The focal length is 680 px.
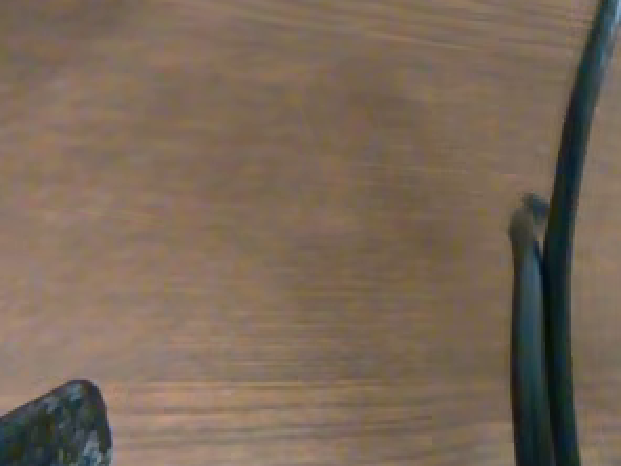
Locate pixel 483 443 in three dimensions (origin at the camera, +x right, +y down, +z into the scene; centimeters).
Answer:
(6.5, 8.0, 25.5)

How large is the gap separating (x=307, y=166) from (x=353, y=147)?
0.019 metres

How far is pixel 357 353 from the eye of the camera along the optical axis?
0.844 ft

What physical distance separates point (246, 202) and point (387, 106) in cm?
6.7

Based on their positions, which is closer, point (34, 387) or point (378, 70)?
point (34, 387)

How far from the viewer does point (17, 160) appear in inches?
10.27

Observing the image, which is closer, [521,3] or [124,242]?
[124,242]

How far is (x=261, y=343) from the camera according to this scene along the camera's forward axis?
257 mm

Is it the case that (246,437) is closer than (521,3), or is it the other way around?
(246,437)

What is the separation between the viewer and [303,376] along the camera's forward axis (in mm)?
256

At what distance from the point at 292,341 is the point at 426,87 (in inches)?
4.44

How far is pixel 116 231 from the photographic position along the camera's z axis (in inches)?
10.21

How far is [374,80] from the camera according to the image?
27.1cm

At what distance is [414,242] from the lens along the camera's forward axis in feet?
0.865

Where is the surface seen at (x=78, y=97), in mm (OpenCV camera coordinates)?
(-83, -50, 265)

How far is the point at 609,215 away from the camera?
0.269m

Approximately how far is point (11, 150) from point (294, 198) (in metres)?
0.100

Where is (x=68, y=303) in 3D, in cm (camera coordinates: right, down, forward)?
(-8.2, 2.4, 25.5)

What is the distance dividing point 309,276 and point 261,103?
0.226 feet

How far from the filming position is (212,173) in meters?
0.263
